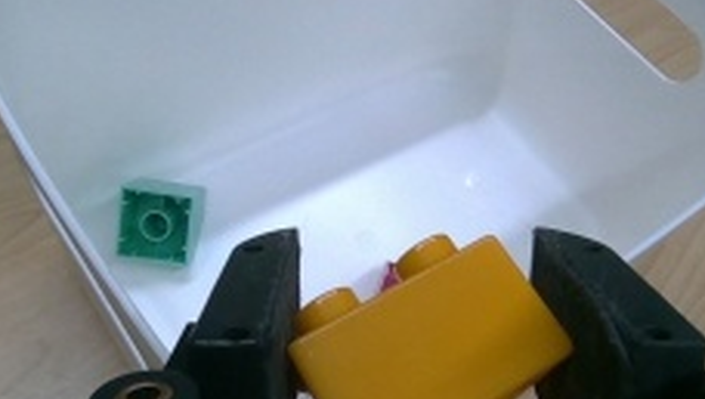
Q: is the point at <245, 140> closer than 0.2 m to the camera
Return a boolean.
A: false
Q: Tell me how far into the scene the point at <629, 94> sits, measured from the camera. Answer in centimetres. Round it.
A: around 32 cm
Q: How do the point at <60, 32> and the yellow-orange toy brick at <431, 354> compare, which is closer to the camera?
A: the yellow-orange toy brick at <431, 354>
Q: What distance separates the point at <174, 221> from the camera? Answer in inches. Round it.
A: around 11 in
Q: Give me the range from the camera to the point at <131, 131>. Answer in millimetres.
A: around 292 mm
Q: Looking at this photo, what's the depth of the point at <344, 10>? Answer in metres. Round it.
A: around 0.32 m
